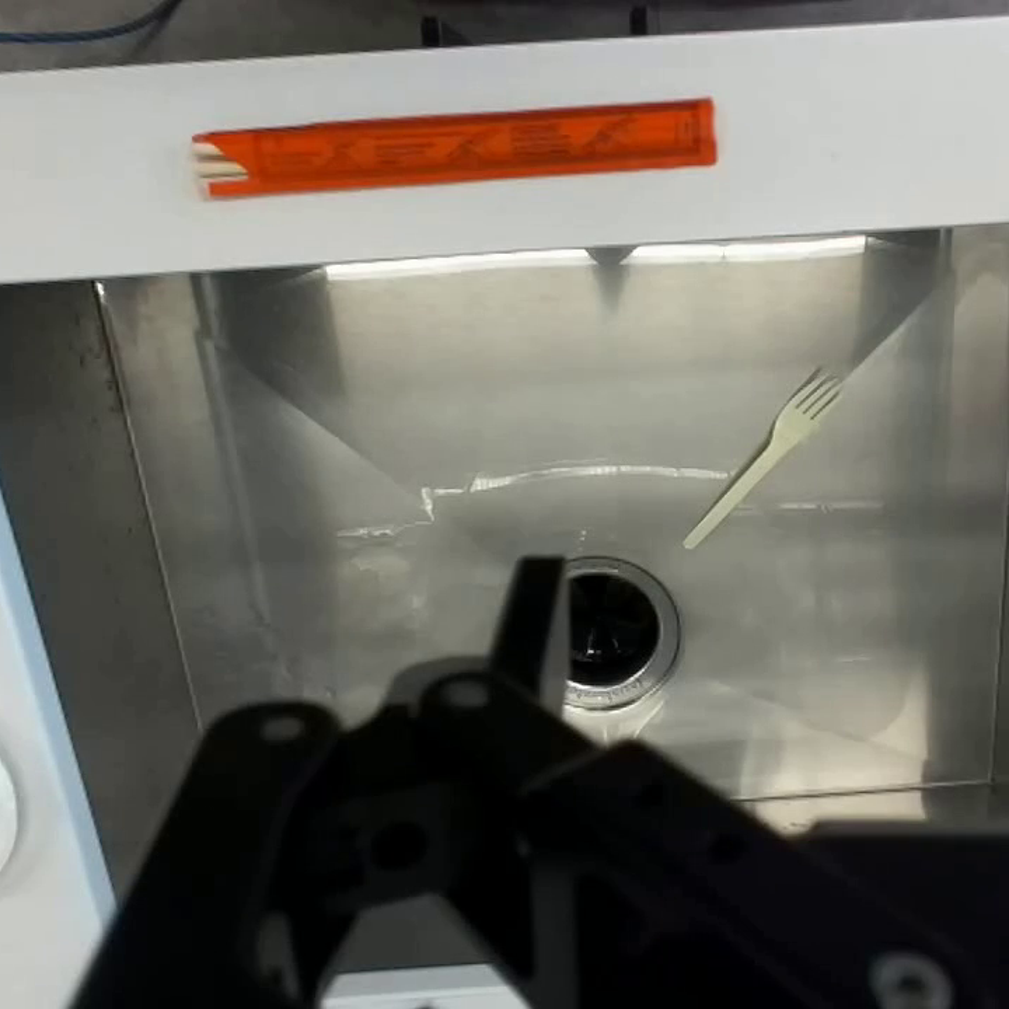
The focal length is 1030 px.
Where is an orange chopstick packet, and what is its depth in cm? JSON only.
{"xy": [460, 146], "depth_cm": 44.1}
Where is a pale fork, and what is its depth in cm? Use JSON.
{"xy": [768, 456], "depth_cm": 66.8}
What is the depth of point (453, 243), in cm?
45.7
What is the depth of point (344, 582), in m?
0.695
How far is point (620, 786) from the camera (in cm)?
9.3
